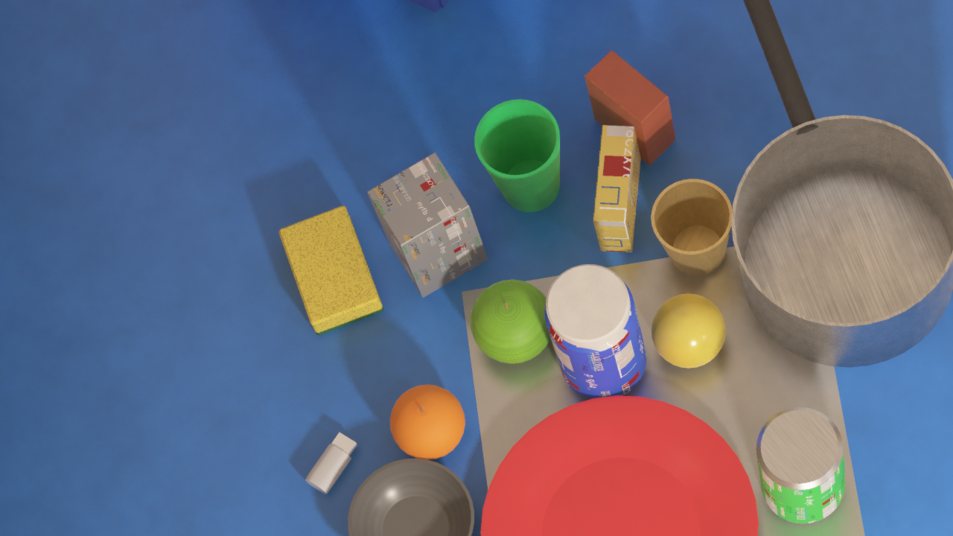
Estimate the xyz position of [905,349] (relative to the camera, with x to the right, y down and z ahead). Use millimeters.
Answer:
(385, 73, 2653)

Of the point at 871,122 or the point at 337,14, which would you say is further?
the point at 337,14

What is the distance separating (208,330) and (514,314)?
0.305 meters

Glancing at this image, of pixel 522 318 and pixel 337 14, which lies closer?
pixel 522 318

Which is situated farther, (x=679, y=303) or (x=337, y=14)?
(x=337, y=14)

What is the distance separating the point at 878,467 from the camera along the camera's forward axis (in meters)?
2.624

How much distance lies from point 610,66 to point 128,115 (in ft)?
1.594

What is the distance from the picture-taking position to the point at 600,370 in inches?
102.30

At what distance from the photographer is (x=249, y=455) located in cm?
270.7

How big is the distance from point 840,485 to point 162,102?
2.505 feet

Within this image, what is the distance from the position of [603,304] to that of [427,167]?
0.712ft

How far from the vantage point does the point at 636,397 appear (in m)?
2.653

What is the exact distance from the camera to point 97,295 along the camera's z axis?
278.5cm

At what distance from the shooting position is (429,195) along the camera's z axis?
263.4 cm

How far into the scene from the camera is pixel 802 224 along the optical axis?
2713mm

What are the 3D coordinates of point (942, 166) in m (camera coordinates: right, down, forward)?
(0.409, -0.089, 2.596)

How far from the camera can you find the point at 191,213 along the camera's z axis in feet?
9.199
